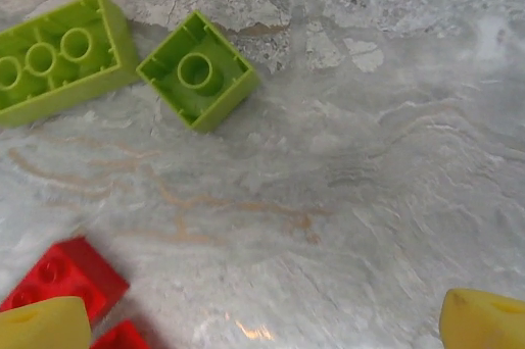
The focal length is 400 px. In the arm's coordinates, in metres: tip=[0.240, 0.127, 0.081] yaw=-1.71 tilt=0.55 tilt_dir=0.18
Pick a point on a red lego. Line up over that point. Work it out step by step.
Red lego: at (70, 268)
Where the gripper would land: (294, 262)
Error right in the image ≈ -0.084 m
Error up in the image ≈ 0.000 m
Image right, in the arm's axes = (cos(yaw), sin(yaw)) = (cos(-1.71), sin(-1.71)) = (-0.139, -0.990)
Image up, in the arm's axes = (-sin(yaw), cos(yaw)) = (0.990, -0.139)
Move = error right × image right + error up × image up = -0.084 × (-0.139, -0.990) + 0.000 × (0.990, -0.139) = (0.012, 0.083) m
New position = tip + move = (0.240, 0.127) + (0.012, 0.083) = (0.252, 0.210) m
Length of the move = √(0.012² + 0.083²) = 0.084 m
Lined up already (within 0.02 m)? 0.084 ≥ 0.02, so no
